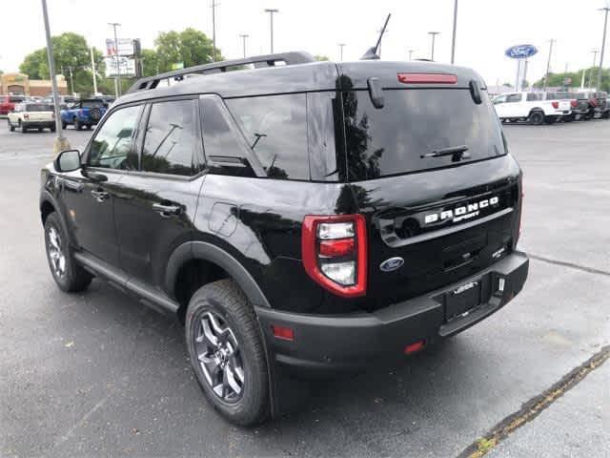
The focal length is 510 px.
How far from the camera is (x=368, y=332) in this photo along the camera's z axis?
2295 mm

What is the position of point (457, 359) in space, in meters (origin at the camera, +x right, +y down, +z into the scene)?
(1.04, 0.89, 3.51)

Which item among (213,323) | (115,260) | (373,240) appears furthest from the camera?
(115,260)

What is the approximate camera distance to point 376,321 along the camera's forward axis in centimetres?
232

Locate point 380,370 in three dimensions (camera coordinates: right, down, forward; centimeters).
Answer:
(37, 69, 250)

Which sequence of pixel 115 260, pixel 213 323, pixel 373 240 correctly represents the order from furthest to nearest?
pixel 115 260
pixel 213 323
pixel 373 240

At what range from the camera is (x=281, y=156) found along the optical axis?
8.08 feet

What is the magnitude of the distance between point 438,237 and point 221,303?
3.84ft

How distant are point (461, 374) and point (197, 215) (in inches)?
77.0

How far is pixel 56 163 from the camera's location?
13.9 feet

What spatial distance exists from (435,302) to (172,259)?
152 cm

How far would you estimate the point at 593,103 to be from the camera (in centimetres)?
3023

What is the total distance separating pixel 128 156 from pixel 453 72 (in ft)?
7.25

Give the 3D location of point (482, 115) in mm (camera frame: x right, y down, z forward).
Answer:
(1059, -673, 3064)

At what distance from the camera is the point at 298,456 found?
2.58m

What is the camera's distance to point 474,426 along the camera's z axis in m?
2.77

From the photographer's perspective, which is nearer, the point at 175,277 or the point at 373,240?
the point at 373,240

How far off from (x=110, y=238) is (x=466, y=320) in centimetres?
253

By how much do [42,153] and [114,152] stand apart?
17.1 meters

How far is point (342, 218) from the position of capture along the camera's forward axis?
223 centimetres

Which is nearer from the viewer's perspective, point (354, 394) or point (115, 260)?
point (354, 394)

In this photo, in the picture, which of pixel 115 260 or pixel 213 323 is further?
pixel 115 260

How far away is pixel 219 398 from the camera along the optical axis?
9.44ft
